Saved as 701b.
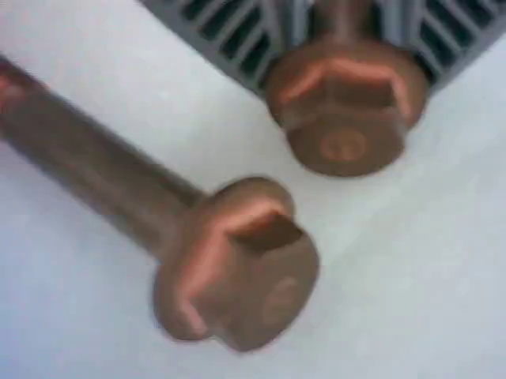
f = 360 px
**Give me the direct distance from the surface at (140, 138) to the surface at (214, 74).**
2.8 centimeters

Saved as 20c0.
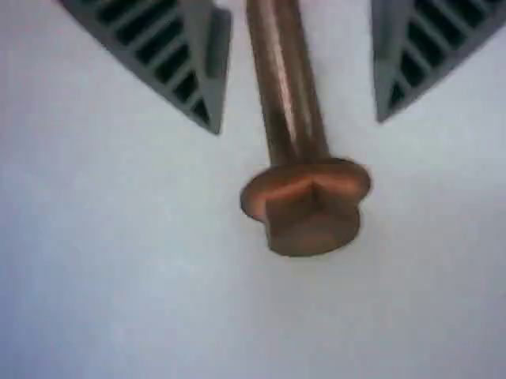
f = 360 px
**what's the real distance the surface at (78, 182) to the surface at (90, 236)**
2.2 centimeters

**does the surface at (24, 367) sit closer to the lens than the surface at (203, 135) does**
no

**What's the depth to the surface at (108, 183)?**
13.7 centimeters

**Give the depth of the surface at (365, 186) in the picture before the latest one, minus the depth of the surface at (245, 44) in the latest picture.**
-2.1 centimeters

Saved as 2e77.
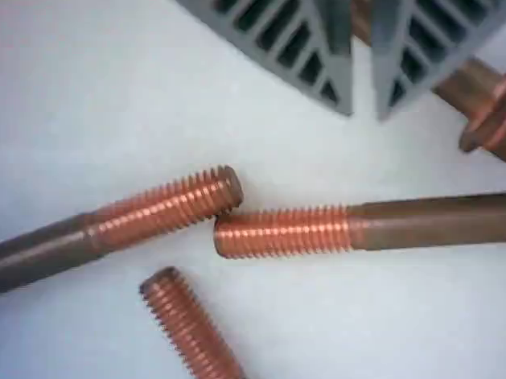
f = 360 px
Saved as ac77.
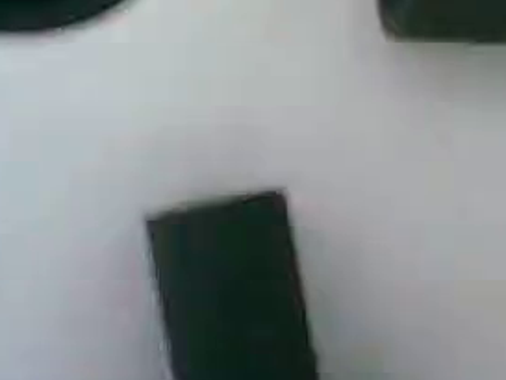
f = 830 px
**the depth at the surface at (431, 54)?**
24.3 centimeters

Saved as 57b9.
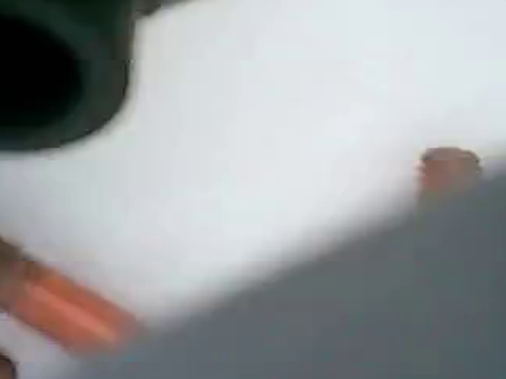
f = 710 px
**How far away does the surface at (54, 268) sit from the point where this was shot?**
25.1 centimeters

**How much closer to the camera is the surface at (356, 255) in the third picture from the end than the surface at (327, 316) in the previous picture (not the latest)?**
11.1 centimeters

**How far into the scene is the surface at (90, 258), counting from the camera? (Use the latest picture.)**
25.2 centimeters

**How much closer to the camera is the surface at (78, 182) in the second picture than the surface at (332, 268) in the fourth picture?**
11.9 centimeters

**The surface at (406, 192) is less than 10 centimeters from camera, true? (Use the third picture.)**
no

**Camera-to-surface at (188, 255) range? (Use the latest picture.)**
25.1 centimeters

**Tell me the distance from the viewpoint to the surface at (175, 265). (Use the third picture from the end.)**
15.2 centimeters

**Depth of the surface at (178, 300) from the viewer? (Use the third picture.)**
13.8 centimeters

